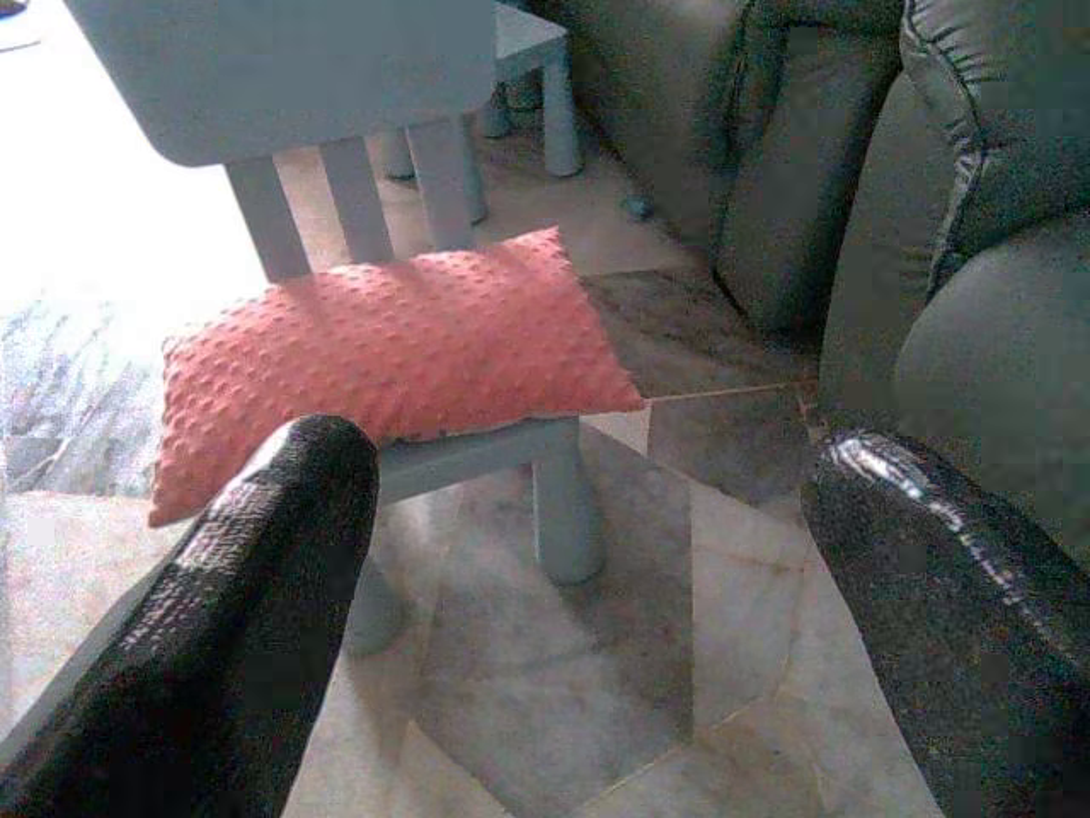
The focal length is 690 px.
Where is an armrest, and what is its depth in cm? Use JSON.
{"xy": [971, 609], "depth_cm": 6.7}
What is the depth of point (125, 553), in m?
0.930
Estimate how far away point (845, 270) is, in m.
0.814
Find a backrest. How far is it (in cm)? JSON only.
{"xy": [232, 84], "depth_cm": 63.0}
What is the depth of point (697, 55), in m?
0.928
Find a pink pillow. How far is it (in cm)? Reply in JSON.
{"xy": [436, 345], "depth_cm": 60.1}
